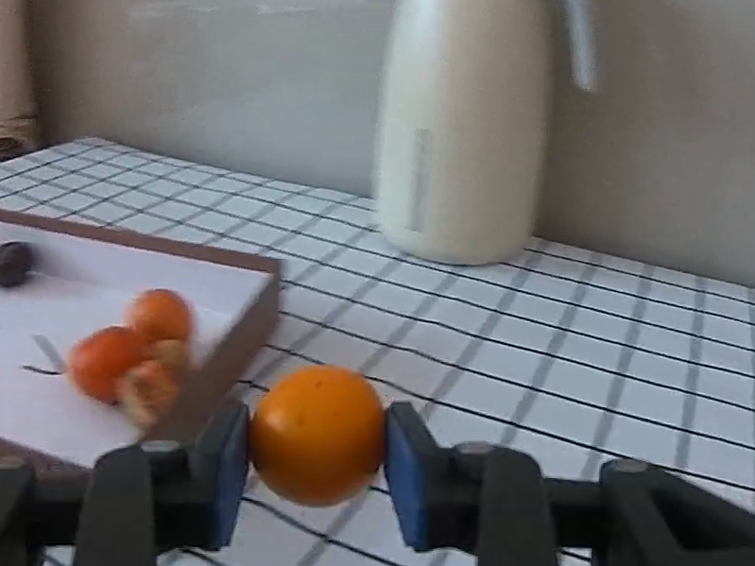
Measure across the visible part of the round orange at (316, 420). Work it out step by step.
Actual size ≈ 2.9 cm
Edge pixels: (314, 507), (318, 365)
Size in pixels = sqrt((318 - 314)^2 + (507 - 365)^2) = 142 px
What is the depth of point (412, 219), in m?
0.543
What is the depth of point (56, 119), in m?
0.897
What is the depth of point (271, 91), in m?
0.717
